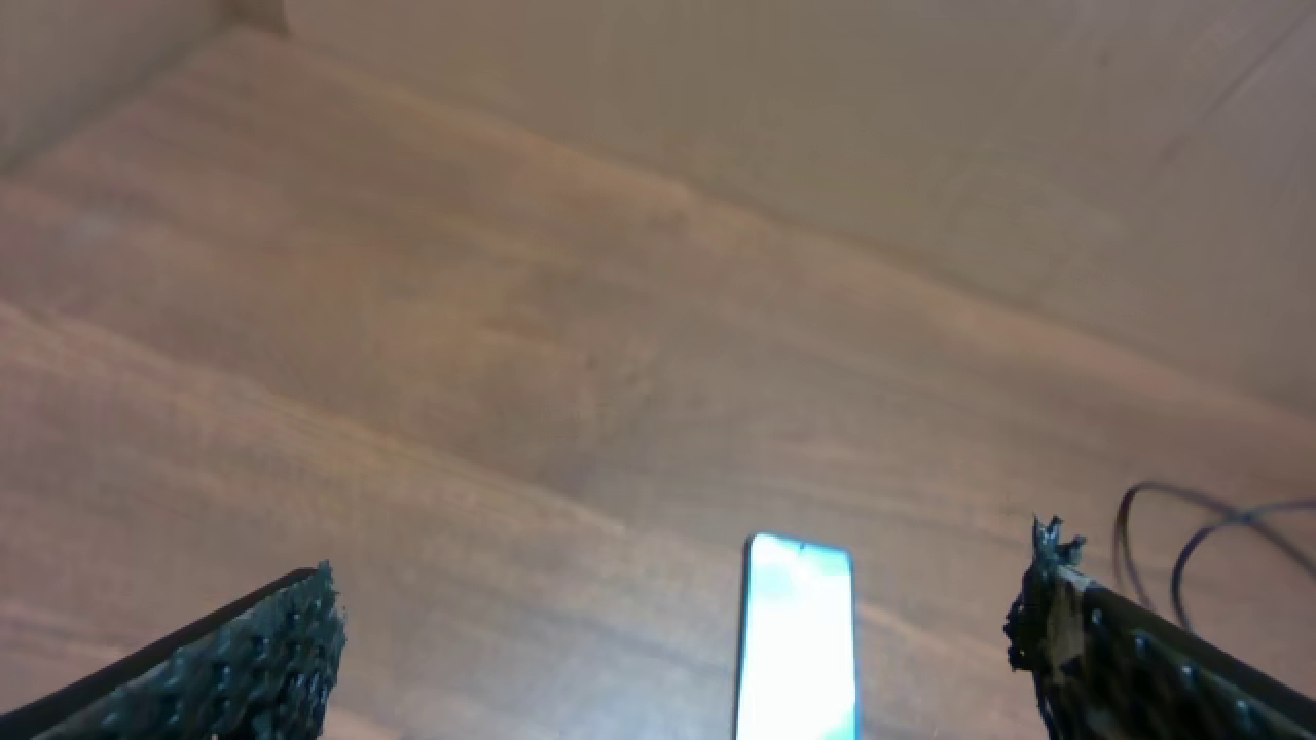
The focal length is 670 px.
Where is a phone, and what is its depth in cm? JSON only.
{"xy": [796, 699], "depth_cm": 41.2}
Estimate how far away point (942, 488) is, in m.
0.535
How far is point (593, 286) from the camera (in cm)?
57.9
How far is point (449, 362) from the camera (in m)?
0.501
